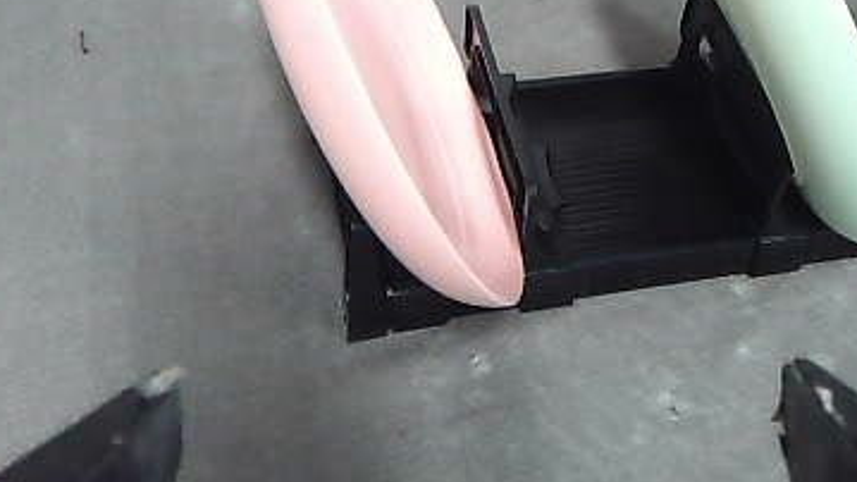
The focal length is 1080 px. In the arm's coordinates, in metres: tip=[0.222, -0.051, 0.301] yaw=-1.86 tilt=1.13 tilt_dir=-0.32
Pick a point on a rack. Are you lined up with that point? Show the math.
Rack: at (648, 175)
Where the gripper would land if it went straight down: below the picture
Error right in the picture ≈ 0.093 m
Error up in the picture ≈ 0.274 m
Picture right, in the arm's axes = (cos(yaw), sin(yaw)) = (cos(-1.86), sin(-1.86)) = (-0.285, -0.958)
Picture up, in the arm's axes = (-sin(yaw), cos(yaw)) = (0.958, -0.285)
Move = error right × picture right + error up × picture up = 0.093 × (-0.285, -0.958) + 0.274 × (0.958, -0.285) = (0.236, -0.167) m
Goal = tip + move = (0.222, -0.051) + (0.236, -0.167) = (0.458, -0.218) m
Distance to move = √(0.236² + (-0.167)²) = 0.289 m
Lined up (within 0.02 m)? 0.289 ≥ 0.02, so no
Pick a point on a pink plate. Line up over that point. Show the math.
Pink plate: at (435, 156)
Where the gripper would land if it went straight down: below the picture
Error right in the picture ≈ -0.007 m
Error up in the picture ≈ 0.225 m
Picture right, in the arm's axes = (cos(yaw), sin(yaw)) = (cos(-1.86), sin(-1.86)) = (-0.285, -0.958)
Picture up, in the arm's axes = (-sin(yaw), cos(yaw)) = (0.958, -0.285)
Move = error right × picture right + error up × picture up = -0.007 × (-0.285, -0.958) + 0.225 × (0.958, -0.285) = (0.218, -0.057) m
Goal = tip + move = (0.222, -0.051) + (0.218, -0.057) = (0.440, -0.108) m
Distance to move = √(0.218² + (-0.057)²) = 0.225 m
Lined up already (within 0.02 m)? 0.225 ≥ 0.02, so no
